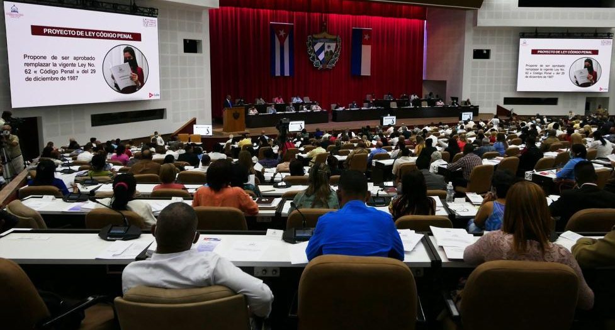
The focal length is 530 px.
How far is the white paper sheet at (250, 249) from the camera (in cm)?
293.8
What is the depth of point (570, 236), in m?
3.213
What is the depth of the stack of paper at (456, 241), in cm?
303.1
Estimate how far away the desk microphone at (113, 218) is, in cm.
316.4
